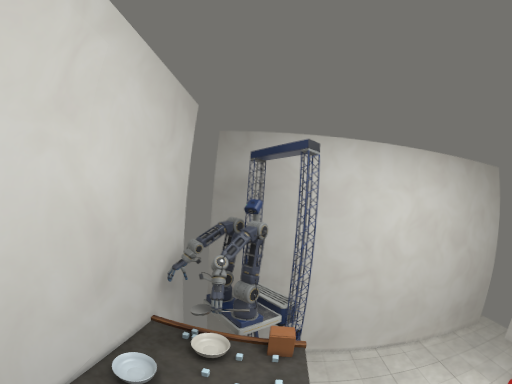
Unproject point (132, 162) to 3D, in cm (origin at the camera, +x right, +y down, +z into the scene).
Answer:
(-54.8, -13.1, 85.6)

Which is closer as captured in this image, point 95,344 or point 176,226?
point 95,344

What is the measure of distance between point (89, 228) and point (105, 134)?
351mm

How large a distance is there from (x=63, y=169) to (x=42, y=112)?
0.632 feet

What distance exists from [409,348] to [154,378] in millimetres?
2604

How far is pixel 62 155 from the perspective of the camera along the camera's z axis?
47.7 centimetres

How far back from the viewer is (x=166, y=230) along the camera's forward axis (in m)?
1.208

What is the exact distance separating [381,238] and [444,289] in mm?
1216

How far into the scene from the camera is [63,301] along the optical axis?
0.451 meters

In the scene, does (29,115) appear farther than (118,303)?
No

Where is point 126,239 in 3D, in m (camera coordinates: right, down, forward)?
(-0.575, 0.211, 0.836)

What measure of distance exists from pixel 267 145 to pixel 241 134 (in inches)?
11.06

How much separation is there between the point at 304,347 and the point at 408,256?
1.622 meters

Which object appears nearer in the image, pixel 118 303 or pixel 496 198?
pixel 118 303

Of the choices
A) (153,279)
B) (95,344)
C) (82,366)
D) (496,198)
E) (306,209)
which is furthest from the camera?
(496,198)

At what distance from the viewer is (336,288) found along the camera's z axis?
73.88 inches

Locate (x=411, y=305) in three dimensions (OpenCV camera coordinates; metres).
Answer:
(1.717, 1.253, 1.748)

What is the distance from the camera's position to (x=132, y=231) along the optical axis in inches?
34.69

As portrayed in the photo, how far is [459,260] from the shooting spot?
1.696 metres

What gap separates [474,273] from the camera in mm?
1638

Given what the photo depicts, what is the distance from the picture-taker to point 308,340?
1863 mm

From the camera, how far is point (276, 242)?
197.5 centimetres

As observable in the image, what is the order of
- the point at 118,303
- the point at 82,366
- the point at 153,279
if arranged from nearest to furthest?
1. the point at 82,366
2. the point at 118,303
3. the point at 153,279
